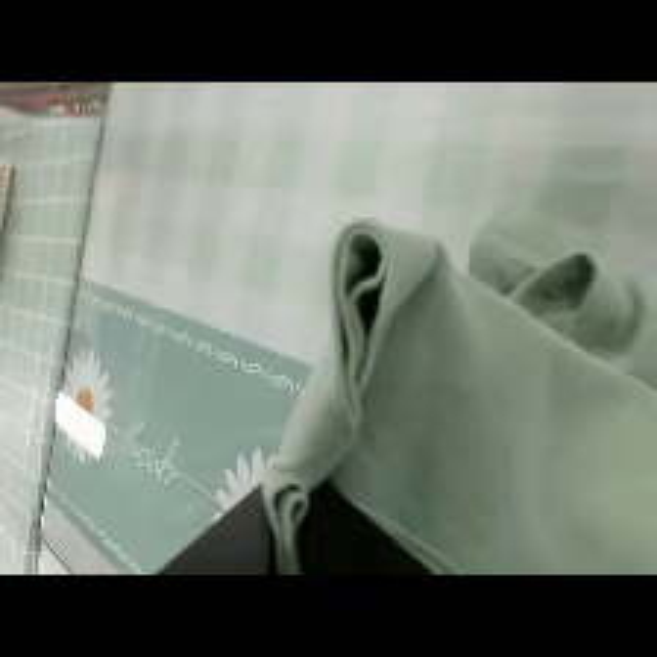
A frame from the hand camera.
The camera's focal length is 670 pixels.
What's the z-distance of pixel 359,529 from the camera?
A: 0.076 meters B: 0.038 meters C: 0.153 meters
C: 0.153 meters
What's the z-distance of pixel 632,241 from the camera?
A: 0.224 meters B: 0.454 meters C: 0.319 meters
C: 0.319 meters
What's the z-distance of pixel 591,153 from the camera?
A: 0.203 meters B: 0.336 meters C: 0.555 meters D: 0.123 meters
B: 0.336 meters
What's the z-distance of pixel 646,239 from the camera?
A: 0.530 meters B: 0.314 meters
B: 0.314 meters
What's the z-distance of pixel 315,274 from the camera?
A: 0.476 meters B: 0.288 meters
A: 0.476 meters
What's the z-distance of pixel 552,218 from the camera?
A: 0.723 meters B: 0.347 meters
B: 0.347 meters
Pixel 558,203 from pixel 359,529, distance?
A: 0.161 meters B: 0.260 meters
B: 0.260 meters
Guess how far pixel 558,203 is from the lens.
A: 1.963 meters B: 1.101 meters C: 0.617 meters D: 0.346 meters
D: 0.346 meters
